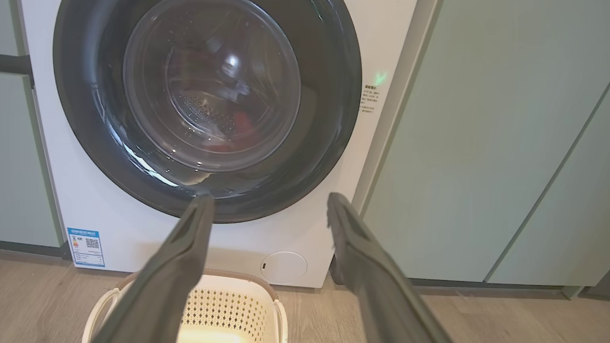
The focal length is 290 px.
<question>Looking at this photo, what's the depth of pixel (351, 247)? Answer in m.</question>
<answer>0.083</answer>
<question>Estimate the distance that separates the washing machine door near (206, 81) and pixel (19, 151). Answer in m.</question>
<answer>0.380</answer>
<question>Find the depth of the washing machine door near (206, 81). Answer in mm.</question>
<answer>493</answer>
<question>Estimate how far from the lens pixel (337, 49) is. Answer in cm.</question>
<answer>45.5</answer>
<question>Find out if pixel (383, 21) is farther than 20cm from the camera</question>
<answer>Yes.</answer>
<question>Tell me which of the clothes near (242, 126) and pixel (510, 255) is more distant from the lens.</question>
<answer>pixel (510, 255)</answer>
